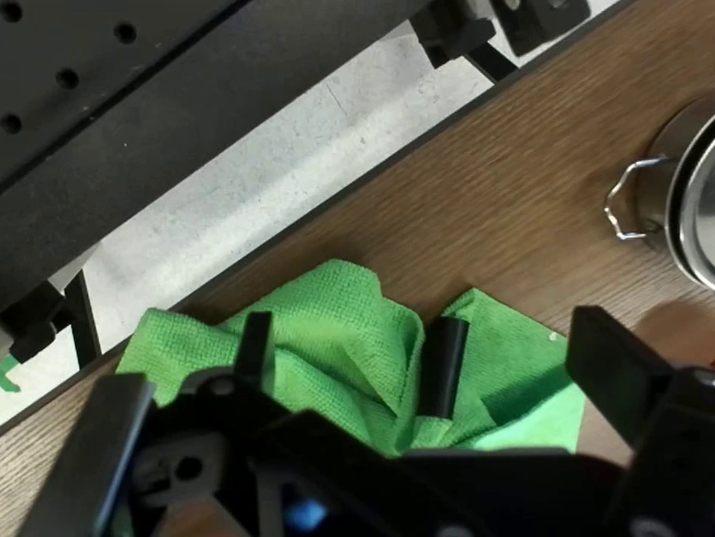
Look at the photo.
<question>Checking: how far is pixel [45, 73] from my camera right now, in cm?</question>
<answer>20.5 cm.</answer>
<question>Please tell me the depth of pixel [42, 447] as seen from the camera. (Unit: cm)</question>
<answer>27.5 cm.</answer>
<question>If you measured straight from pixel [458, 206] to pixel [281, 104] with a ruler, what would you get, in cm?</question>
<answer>9.8 cm.</answer>
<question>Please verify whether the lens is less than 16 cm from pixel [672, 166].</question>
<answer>No.</answer>
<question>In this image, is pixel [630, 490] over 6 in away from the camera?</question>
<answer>No.</answer>
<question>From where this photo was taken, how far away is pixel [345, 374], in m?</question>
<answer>0.283 m.</answer>
